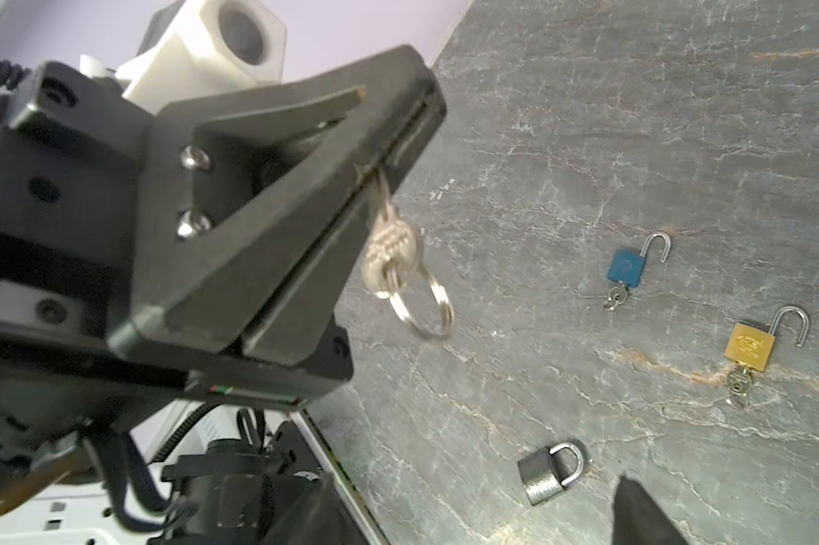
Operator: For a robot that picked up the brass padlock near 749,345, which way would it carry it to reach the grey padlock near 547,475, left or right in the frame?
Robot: left
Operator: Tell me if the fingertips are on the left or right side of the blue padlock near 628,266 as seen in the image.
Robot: left
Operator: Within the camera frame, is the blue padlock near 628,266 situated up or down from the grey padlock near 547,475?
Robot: up
